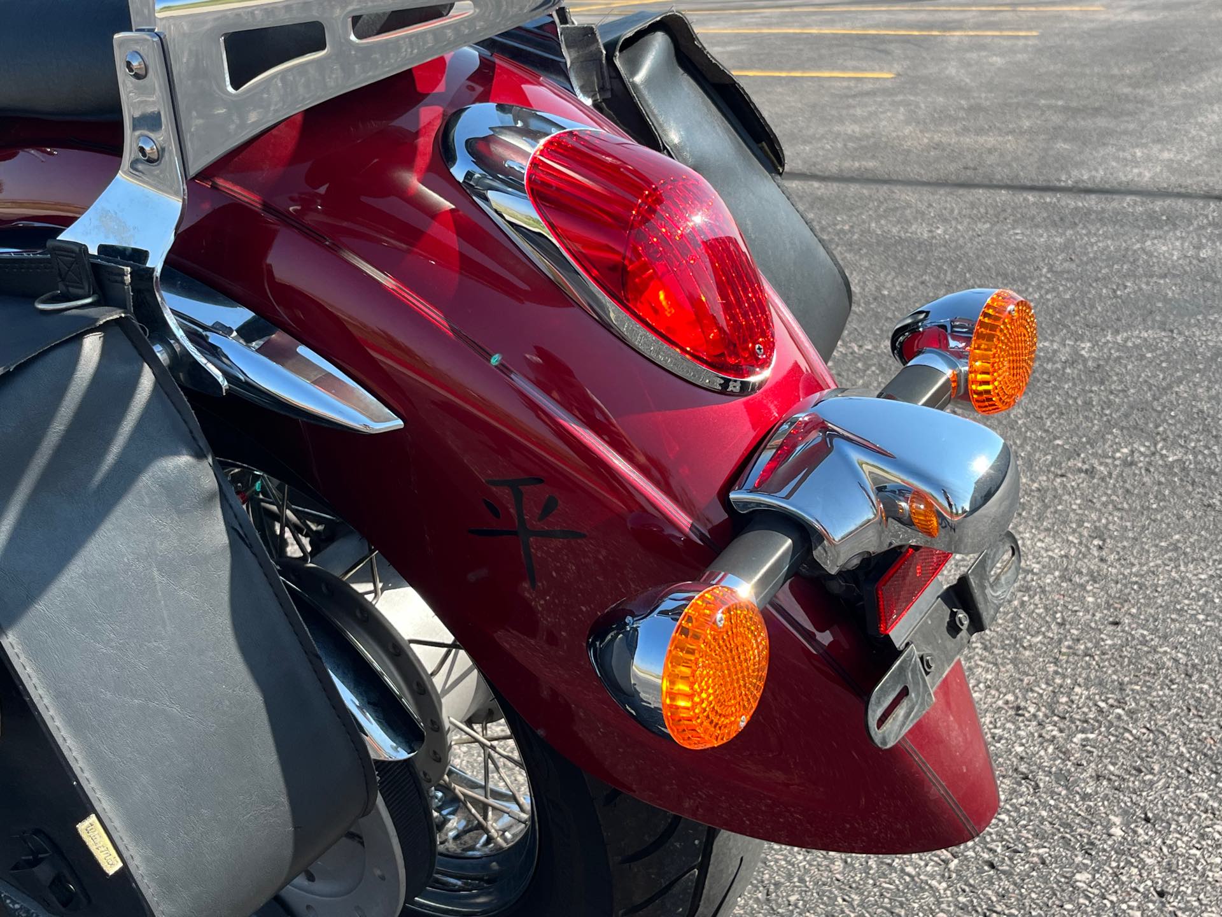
Which is nearer to us in this shot, the black leather saddlebag at 723,156 or the chrome turn signal housing at 688,663?
the chrome turn signal housing
Find the depth of the surface at 716,445. Spell it out.
one thousand forty-eight millimetres
Checking: how far is the metal bracket at 148,199 from my camera right now? Spell it out.
nine hundred sixty-five millimetres
